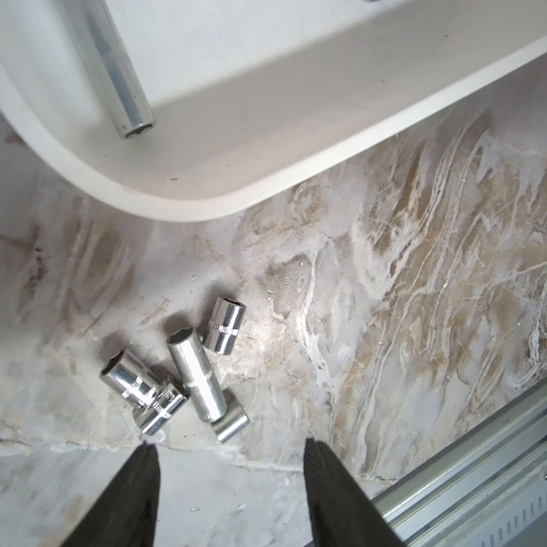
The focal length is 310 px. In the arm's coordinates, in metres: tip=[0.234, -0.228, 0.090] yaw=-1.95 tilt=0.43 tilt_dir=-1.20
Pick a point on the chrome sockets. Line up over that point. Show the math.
Chrome sockets: at (197, 382)
Where the gripper would land: (193, 369)
Error right in the image ≈ 0.002 m
Error up in the image ≈ -0.007 m
Image right, in the arm's axes = (cos(yaw), sin(yaw)) = (cos(-1.95), sin(-1.95)) = (-0.370, -0.929)
Image up, in the arm's axes = (-sin(yaw), cos(yaw)) = (0.929, -0.370)
Move = error right × image right + error up × image up = 0.002 × (-0.370, -0.929) + (-0.007) × (0.929, -0.370) = (-0.007, 0.001) m
New position = tip + move = (0.234, -0.228) + (-0.007, 0.001) = (0.227, -0.227) m
Length of the move = √((-0.007)² + 0.001²) = 0.007 m
Lined up already (within 0.02 m)? 0.007 < 0.02, so yes
